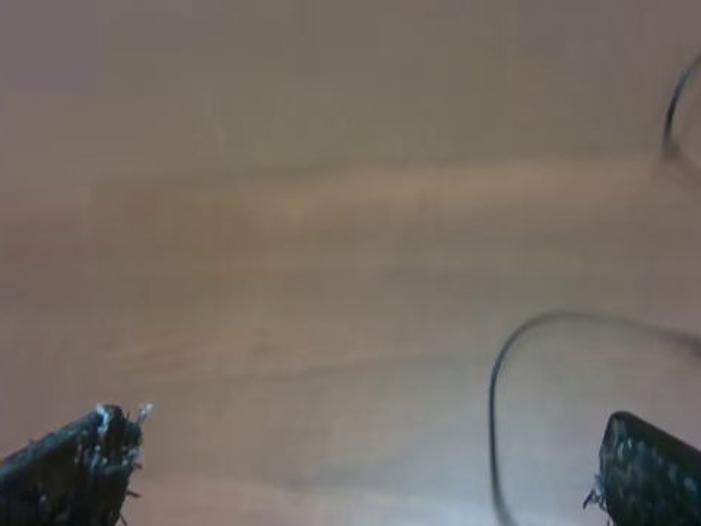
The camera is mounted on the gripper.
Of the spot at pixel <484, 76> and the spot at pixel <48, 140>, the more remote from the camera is the spot at pixel <48, 140>.
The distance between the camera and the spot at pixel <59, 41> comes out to twenty-one inches.
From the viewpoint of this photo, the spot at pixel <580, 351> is fifteen inches away.
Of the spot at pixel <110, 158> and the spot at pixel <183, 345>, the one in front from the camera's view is the spot at pixel <183, 345>.
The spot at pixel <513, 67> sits eighteen inches from the camera.
